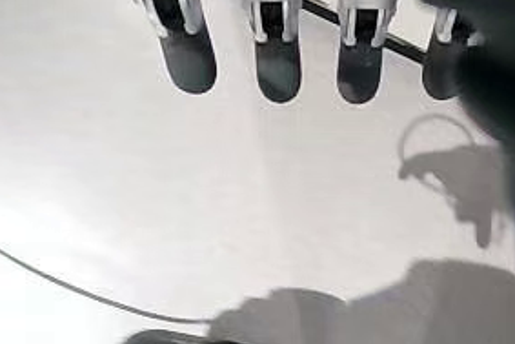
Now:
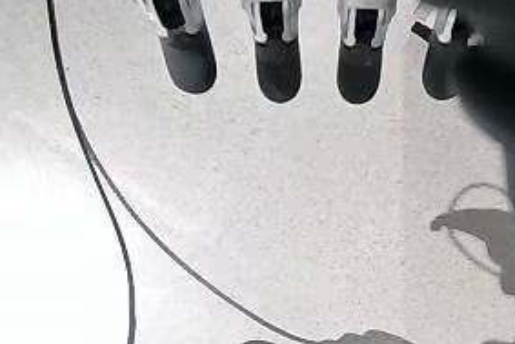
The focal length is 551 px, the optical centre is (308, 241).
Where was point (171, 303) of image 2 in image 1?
[38, 316]
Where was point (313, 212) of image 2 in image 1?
[172, 187]
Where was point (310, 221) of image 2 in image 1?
[170, 197]
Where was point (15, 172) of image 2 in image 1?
out of view
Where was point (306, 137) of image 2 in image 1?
[146, 110]
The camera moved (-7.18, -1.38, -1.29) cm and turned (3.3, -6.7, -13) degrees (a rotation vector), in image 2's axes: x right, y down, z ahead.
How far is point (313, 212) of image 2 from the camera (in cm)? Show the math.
Match in image 1: (172, 187)
Lens distortion: small
Without the rotation = (172, 187) rotated by (-3.3, 6.7, 13) degrees = (250, 198)
Shift in x = 250 − 313 = -63 px
Pixels from centre = 250 − 308 = -58 px
Depth = (focal length × move right − pixels from centre × move ahead) / shift = (551 × (-7.18) − (-58) × (-1.29)) / (-63) = (-3956.18 − 74.82) / (-63) = -4031 / (-63) = 64.0 cm
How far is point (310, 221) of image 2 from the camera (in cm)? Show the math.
Match in image 1: (170, 197)
Lens distortion: small
Without the rotation = (170, 197) rotated by (-3.3, 6.7, 13) degrees = (246, 207)
Shift in x = 246 − 310 = -64 px
Pixels from centre = 246 − 308 = -62 px
Depth = (focal length × move right − pixels from centre × move ahead) / shift = (551 × (-7.18) − (-62) × (-1.29)) / (-64) = (-3956.18 − 79.98) / (-64) = -4036.16 / (-64) = 63.1 cm
